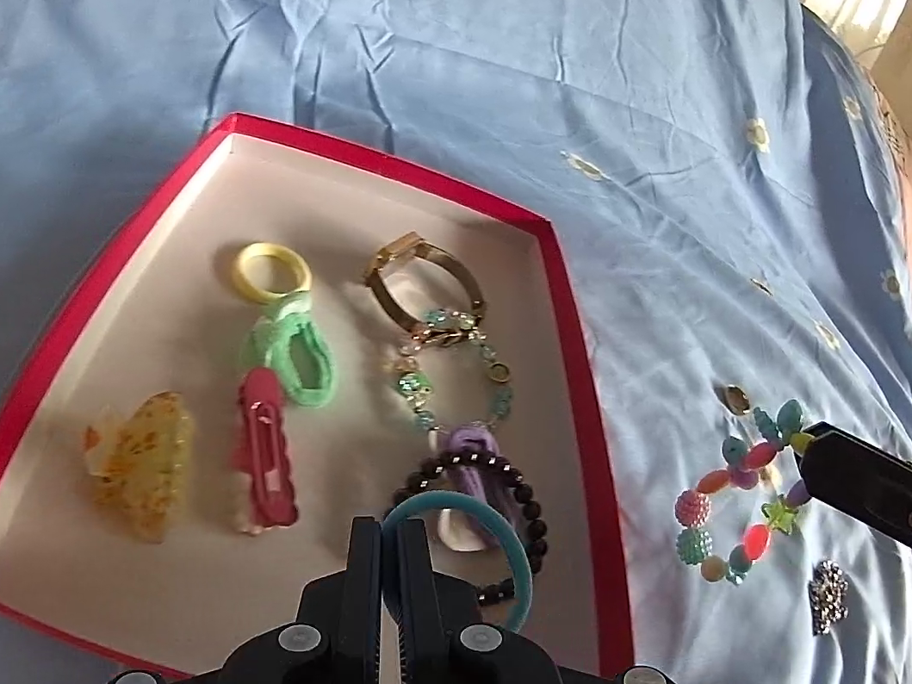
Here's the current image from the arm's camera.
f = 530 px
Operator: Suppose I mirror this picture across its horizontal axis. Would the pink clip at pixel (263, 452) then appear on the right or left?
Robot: left
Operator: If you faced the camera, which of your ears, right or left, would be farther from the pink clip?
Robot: left
